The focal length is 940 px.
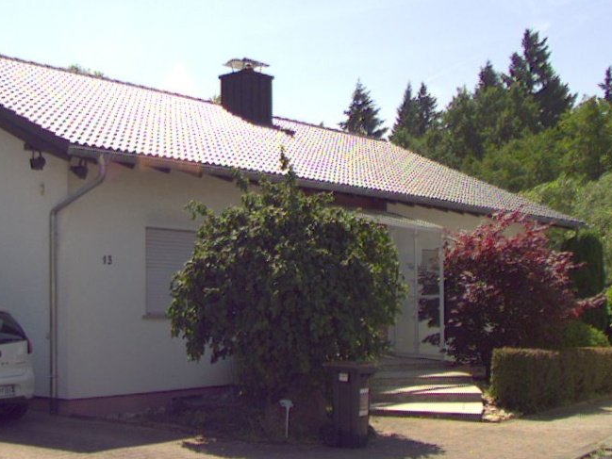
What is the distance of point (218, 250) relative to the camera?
1108 centimetres

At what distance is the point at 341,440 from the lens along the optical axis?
34.5 ft

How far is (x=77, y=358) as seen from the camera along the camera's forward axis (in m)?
12.7

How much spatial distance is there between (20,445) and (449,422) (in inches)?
229

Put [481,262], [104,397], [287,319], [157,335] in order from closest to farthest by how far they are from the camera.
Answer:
[287,319]
[104,397]
[157,335]
[481,262]

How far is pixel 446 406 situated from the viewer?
1384 cm

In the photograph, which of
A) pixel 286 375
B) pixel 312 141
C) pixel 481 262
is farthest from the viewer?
pixel 312 141

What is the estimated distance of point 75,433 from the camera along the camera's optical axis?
10.9 metres

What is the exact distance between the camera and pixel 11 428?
36.3 feet

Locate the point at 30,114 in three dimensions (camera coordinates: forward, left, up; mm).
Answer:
(12631, 3789, 1560)

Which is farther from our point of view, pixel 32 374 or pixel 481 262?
pixel 481 262

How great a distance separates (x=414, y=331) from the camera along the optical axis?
2020 centimetres

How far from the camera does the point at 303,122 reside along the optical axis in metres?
25.6

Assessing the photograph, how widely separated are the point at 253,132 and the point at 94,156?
304 inches

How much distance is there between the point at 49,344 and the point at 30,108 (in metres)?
3.22

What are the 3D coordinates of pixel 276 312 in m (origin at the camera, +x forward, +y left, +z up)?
(10.42, 0.34, -0.87)

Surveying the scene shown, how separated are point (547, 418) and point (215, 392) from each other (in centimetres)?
489

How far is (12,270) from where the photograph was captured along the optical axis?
13470 mm

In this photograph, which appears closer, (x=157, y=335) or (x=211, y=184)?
(x=157, y=335)

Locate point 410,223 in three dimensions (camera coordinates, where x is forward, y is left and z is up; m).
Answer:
(16.81, -1.70, 0.08)

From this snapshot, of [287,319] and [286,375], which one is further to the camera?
[286,375]

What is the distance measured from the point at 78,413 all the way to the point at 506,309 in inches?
330

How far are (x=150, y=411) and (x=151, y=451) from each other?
3.14 metres
